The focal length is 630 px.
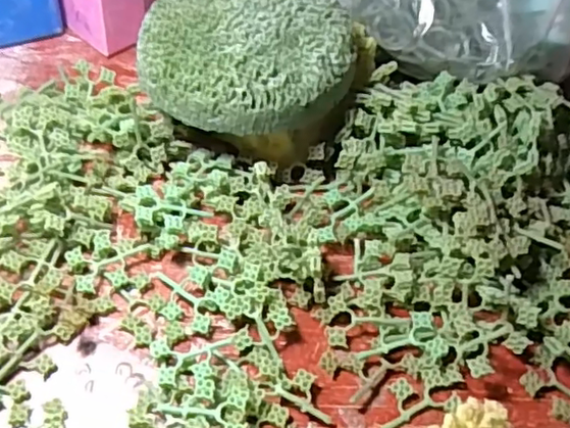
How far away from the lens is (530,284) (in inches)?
11.39

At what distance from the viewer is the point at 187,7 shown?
0.309 m

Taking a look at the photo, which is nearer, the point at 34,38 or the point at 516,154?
the point at 516,154

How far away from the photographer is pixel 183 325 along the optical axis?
0.879 feet

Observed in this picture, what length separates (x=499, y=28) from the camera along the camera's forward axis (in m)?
0.338

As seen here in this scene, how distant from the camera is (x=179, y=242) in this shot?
0.926 feet

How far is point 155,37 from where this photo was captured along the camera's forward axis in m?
0.297

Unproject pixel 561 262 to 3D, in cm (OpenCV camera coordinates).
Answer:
(12.3, 2.1, 29.3)

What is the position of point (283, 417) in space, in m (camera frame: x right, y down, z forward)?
(-0.001, 0.078, 0.245)

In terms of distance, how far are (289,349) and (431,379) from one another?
5.8 centimetres

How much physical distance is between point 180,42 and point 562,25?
21.1 cm

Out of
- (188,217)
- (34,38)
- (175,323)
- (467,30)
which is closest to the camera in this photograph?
(175,323)

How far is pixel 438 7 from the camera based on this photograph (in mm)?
336

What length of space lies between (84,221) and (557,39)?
0.884 ft

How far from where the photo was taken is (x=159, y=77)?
11.31 inches

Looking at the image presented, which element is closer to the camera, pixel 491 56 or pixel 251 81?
pixel 251 81

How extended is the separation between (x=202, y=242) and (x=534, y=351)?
14.8 centimetres

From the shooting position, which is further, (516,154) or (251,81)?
(516,154)

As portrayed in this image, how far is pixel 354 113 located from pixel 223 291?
0.111 meters

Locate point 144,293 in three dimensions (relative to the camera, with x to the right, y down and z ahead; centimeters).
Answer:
(-6.3, 3.5, 27.8)

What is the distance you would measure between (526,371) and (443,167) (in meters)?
0.093

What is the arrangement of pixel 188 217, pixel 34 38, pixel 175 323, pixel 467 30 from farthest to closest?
pixel 34 38 > pixel 467 30 > pixel 188 217 > pixel 175 323

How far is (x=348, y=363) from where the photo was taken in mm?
261
